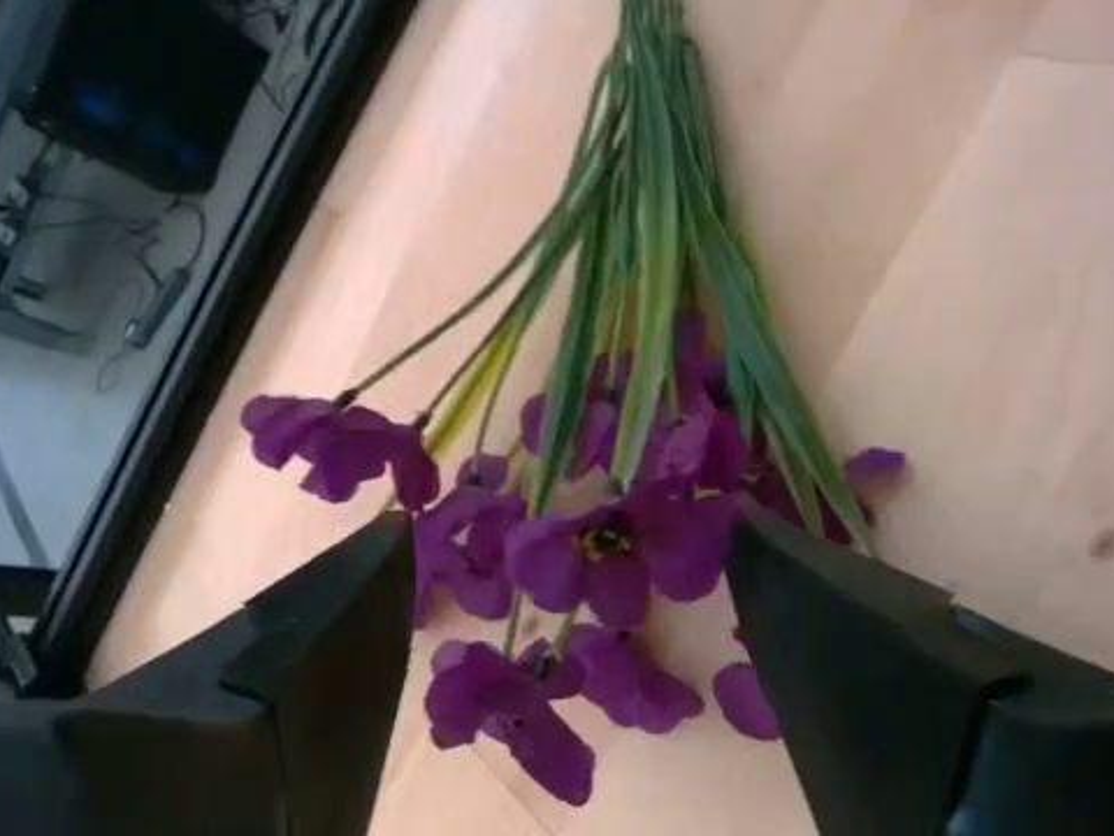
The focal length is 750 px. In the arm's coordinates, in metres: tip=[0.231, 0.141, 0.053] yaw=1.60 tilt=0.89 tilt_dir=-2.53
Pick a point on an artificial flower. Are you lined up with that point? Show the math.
Artificial flower: pixel (648, 700)
Spot straight below the gripper: (678, 588)
Error right in the picture ≈ -0.016 m
Error up in the picture ≈ -0.020 m
Picture right, in the arm's axes = (cos(yaw), sin(yaw)) = (cos(1.60), sin(1.60)) = (-0.029, 1.000)
Picture up, in the arm's axes = (-sin(yaw), cos(yaw)) = (-1.000, -0.029)
Move = error right × picture right + error up × picture up = -0.016 × (-0.029, 1.000) + (-0.020) × (-1.000, -0.029) = (0.020, -0.015) m
Target = tip + move = (0.231, 0.141) + (0.020, -0.015) = (0.251, 0.126) m
Distance to move = √(0.020² + (-0.015)²) = 0.025 m
Lined up (within 0.02 m)? 0.025 ≥ 0.02, so no
